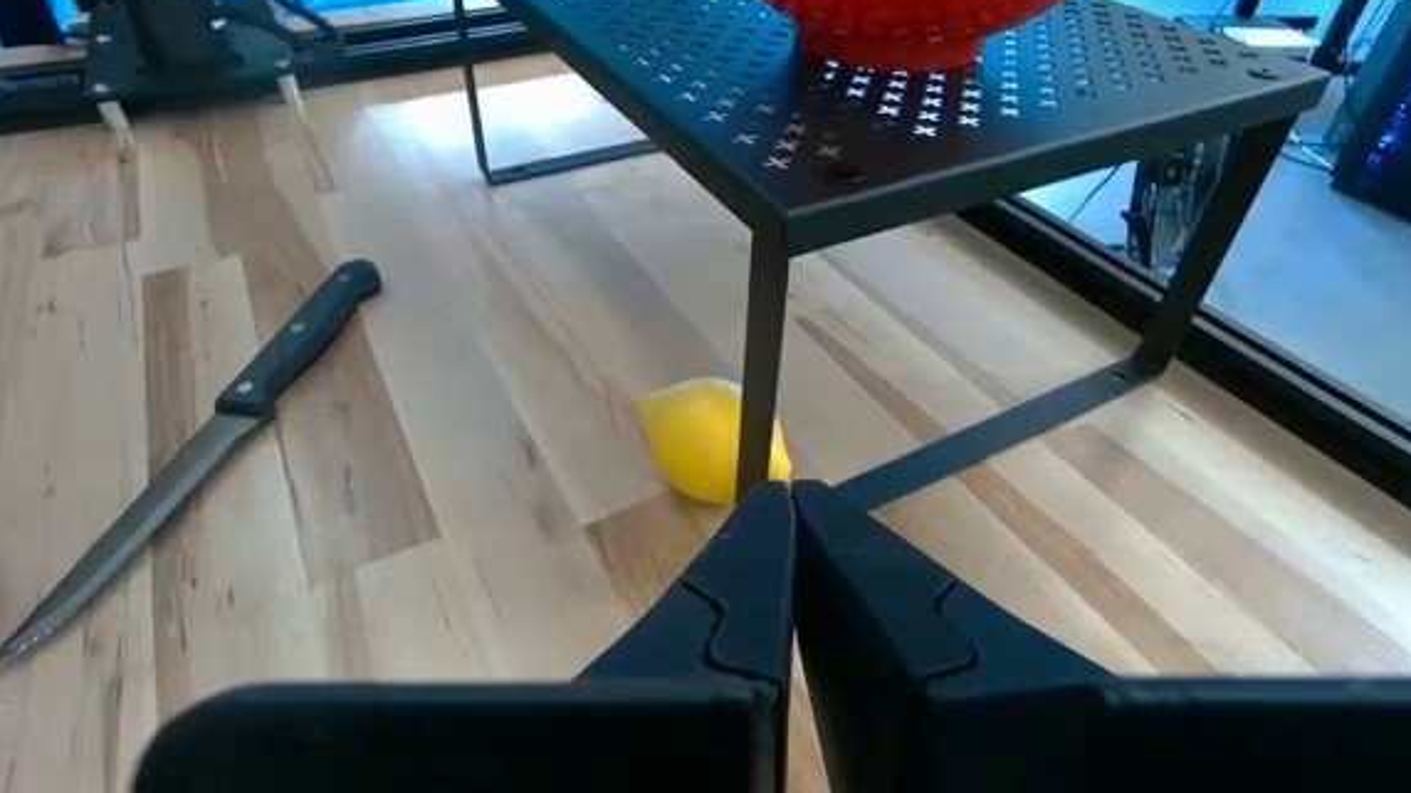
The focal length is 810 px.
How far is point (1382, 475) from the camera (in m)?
0.310
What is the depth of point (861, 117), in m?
0.227
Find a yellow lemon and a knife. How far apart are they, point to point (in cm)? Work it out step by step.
Yellow lemon: pixel (690, 411), depth ≈ 28.3 cm
Knife: pixel (245, 406), depth ≈ 31.2 cm
Gap in the image plane ≈ 17.6 cm
Depth gap = 31.2 − 28.3 = 2.9 cm
Total distance = √(gap in the image plane² + depth gap²) = √(17.6² + 2.9²) = 17.8 cm
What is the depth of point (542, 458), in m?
0.308
